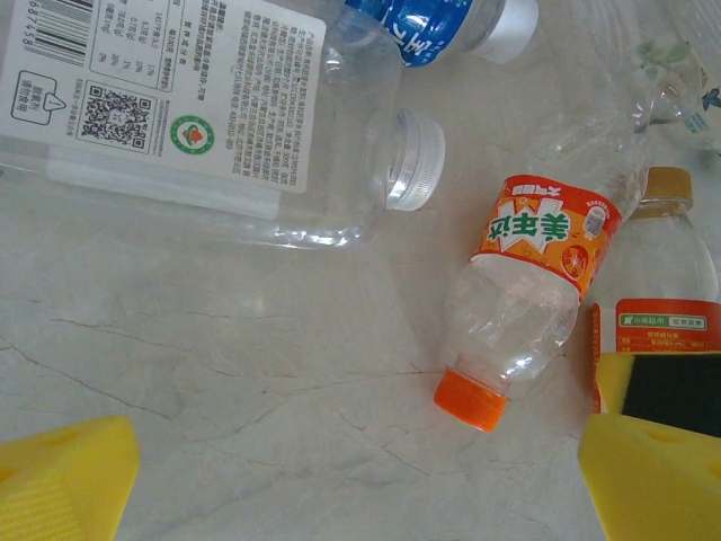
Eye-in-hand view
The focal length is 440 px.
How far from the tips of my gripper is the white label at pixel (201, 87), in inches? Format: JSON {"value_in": 4.4}
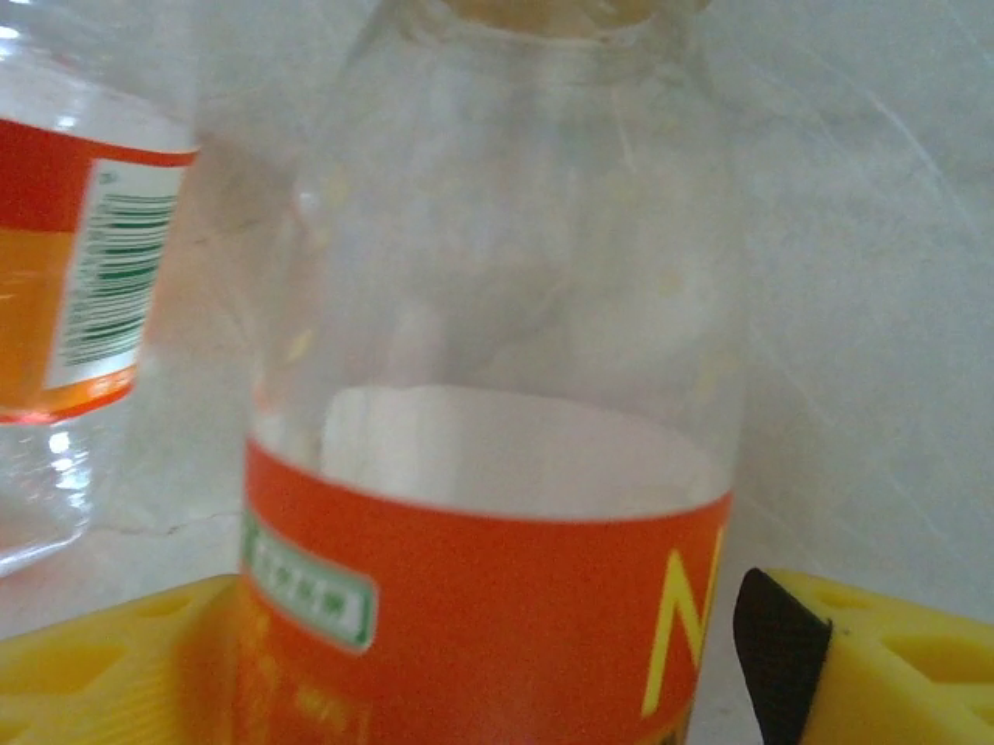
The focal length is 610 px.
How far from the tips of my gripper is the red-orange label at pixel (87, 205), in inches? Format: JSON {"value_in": 3.0}
